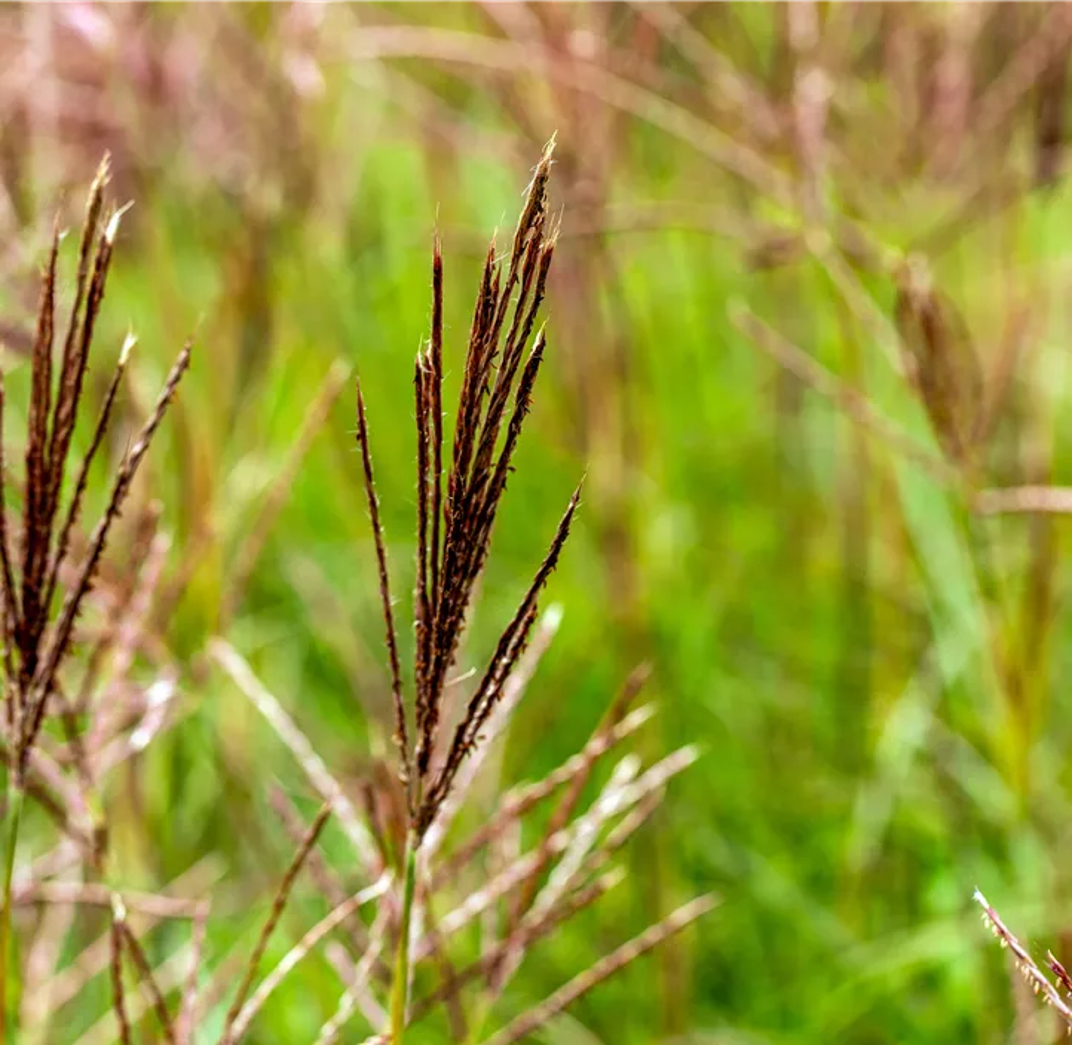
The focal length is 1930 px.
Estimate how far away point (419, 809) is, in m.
0.486
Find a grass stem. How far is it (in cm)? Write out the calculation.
Pixel: (404, 947)
Opposite edges: (395, 1044), (412, 831)
Apparent span = √((412 - 395)² + (1044 - 831)²) = 214 px
Real span ≈ 5.5 cm
Depth = focal length × real span / apparent span = 1930 × 5.5 / 214 = 49.6 cm
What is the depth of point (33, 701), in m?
0.516
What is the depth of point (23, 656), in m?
0.505
